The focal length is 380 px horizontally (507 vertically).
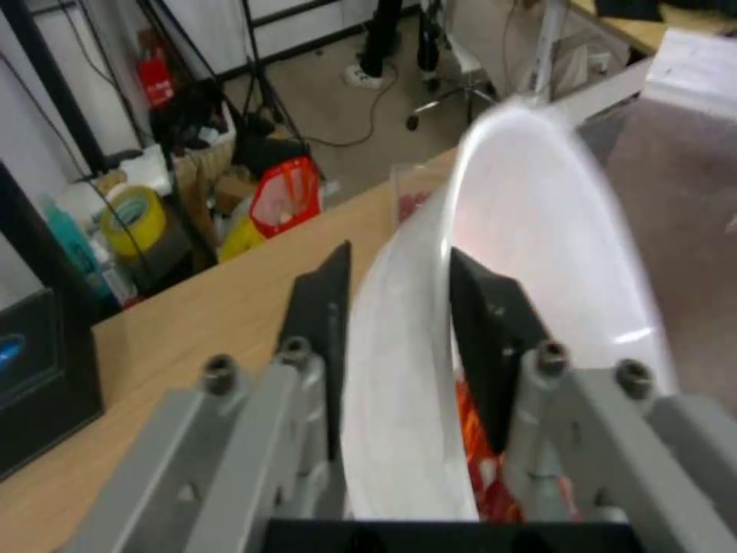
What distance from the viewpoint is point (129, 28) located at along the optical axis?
2.00m

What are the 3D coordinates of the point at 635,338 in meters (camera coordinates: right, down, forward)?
(0.140, 0.024, 0.193)

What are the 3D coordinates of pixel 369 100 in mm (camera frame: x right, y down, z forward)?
(16, -818, 2306)

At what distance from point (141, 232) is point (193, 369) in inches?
15.71

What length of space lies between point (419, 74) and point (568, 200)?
245.3cm

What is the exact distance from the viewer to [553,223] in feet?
0.65

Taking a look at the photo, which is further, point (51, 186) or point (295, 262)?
point (51, 186)

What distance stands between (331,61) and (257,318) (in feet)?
7.61

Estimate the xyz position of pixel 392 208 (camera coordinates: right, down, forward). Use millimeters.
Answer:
(46, -94, 678)

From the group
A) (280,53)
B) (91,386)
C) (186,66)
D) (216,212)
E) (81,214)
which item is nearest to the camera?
(91,386)

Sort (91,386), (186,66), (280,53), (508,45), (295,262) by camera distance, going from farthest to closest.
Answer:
(280,53), (186,66), (508,45), (295,262), (91,386)

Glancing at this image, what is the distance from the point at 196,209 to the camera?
1.58 metres

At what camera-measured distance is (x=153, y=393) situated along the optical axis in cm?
52.1

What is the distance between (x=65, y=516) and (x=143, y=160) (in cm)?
78.2

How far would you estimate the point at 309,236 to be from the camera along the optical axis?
2.169 ft

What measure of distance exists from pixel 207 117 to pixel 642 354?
2.05m

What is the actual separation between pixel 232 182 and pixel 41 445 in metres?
1.36

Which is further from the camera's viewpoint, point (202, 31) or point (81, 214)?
point (202, 31)

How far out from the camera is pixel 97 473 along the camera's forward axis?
0.47m

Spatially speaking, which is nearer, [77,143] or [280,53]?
[77,143]

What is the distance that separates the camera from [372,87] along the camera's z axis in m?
2.39

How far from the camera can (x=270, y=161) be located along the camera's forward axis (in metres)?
1.78

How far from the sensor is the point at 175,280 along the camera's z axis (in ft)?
2.86
